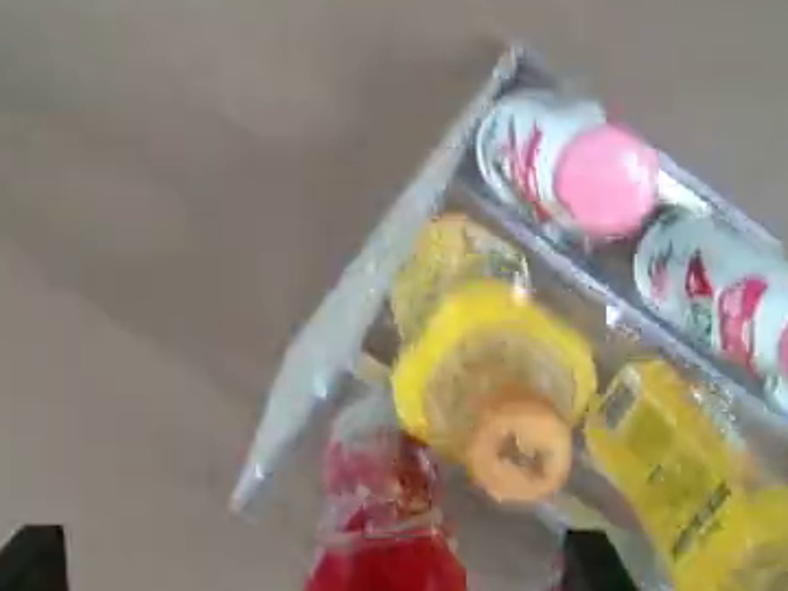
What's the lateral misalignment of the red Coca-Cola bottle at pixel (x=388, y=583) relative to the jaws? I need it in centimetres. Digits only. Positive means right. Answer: 1.4
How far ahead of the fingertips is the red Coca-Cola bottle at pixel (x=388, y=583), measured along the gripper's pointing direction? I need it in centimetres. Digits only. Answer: 8.4
